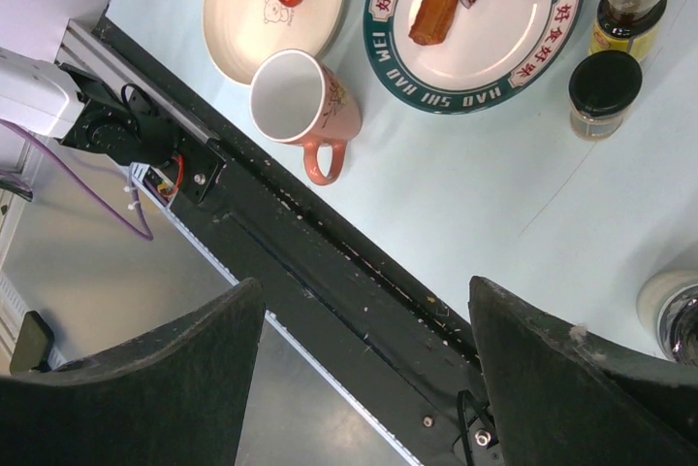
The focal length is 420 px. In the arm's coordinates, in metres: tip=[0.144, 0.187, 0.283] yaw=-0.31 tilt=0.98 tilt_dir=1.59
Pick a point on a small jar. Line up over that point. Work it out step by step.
Small jar: at (607, 77)
Going straight down, the gripper lands at: (492, 257)
Gap right in the image ≈ 0.089 m
Gap up in the image ≈ 0.118 m
Image right, in the arm's axes = (cos(yaw), sin(yaw)) = (cos(-0.31), sin(-0.31)) = (0.952, -0.305)
Image up, in the arm's axes = (-sin(yaw), cos(yaw)) = (0.305, 0.952)
Move = gap right · image right + gap up · image up = 0.089 · (0.952, -0.305) + 0.118 · (0.305, 0.952) = (0.121, 0.085) m
Target = tip + move = (0.144, 0.187) + (0.121, 0.085) = (0.265, 0.272) m
Length of the move = √(0.121² + 0.085²) = 0.148 m
Lined up already (within 0.02 m)? 0.148 ≥ 0.02, so no
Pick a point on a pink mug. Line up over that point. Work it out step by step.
Pink mug: at (285, 92)
Going straight down, the gripper lands at: (492, 257)
Gap right in the image ≈ -0.177 m
Gap up in the image ≈ 0.158 m
Image right, in the arm's axes = (cos(yaw), sin(yaw)) = (cos(-0.31), sin(-0.31)) = (0.952, -0.305)
Image up, in the arm's axes = (-sin(yaw), cos(yaw)) = (0.305, 0.952)
Move = gap right · image right + gap up · image up = -0.177 · (0.952, -0.305) + 0.158 · (0.305, 0.952) = (-0.120, 0.204) m
Target = tip + move = (0.144, 0.187) + (-0.120, 0.204) = (0.024, 0.391) m
Length of the move = √((-0.120)² + 0.204²) = 0.237 m
Lined up already (within 0.02 m)? 0.237 ≥ 0.02, so no
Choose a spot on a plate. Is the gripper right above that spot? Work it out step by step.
Plate: at (456, 77)
Going straight down, the gripper lands at: (492, 257)
Gap right in the image ≈ -0.030 m
Gap up in the image ≈ 0.172 m
Image right, in the arm's axes = (cos(yaw), sin(yaw)) = (cos(-0.31), sin(-0.31)) = (0.952, -0.305)
Image up, in the arm's axes = (-sin(yaw), cos(yaw)) = (0.305, 0.952)
Move = gap right · image right + gap up · image up = -0.030 · (0.952, -0.305) + 0.172 · (0.305, 0.952) = (0.024, 0.173) m
Target = tip + move = (0.144, 0.187) + (0.024, 0.173) = (0.168, 0.360) m
Length of the move = √(0.024² + 0.173²) = 0.175 m
Lined up (within 0.02 m)? 0.175 ≥ 0.02, so no
